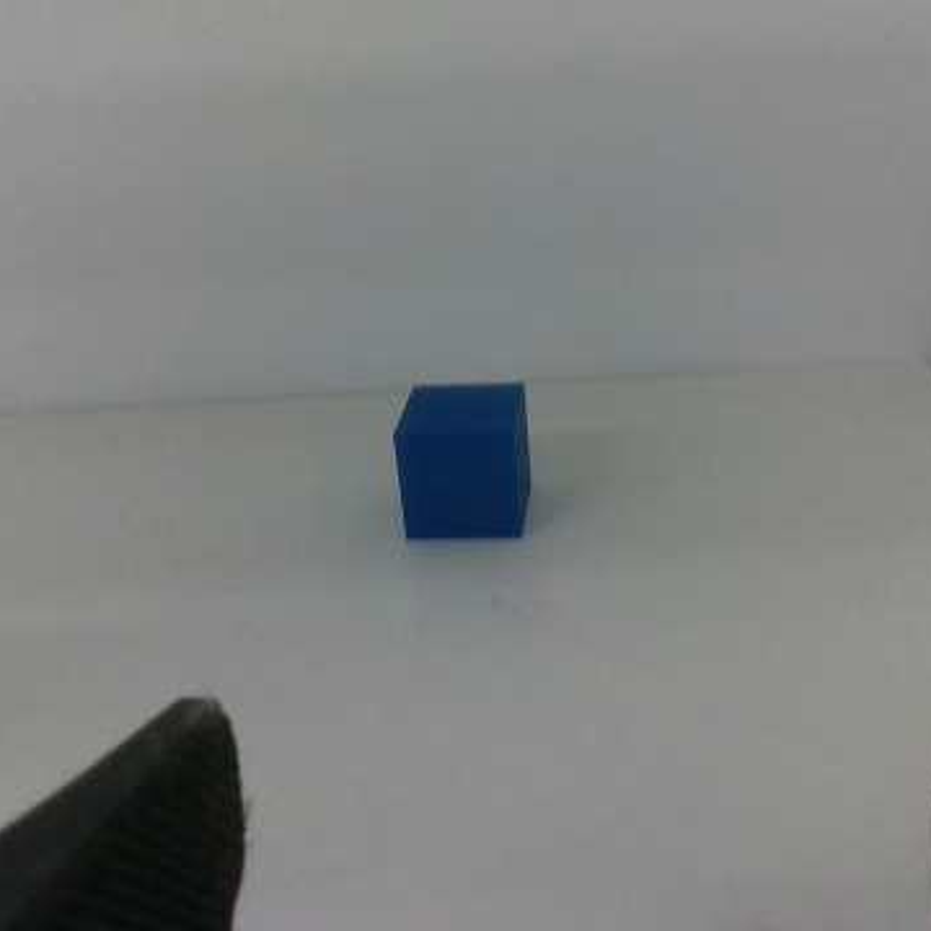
Jaw opening for the blue cube seen at column 461, row 461? Tell me briefly.
Approximately 5.5 cm.
In this picture, how far from the camera is the tabletop seen at column 740, row 647? Tell me briefly.
Maybe 41.4 cm.
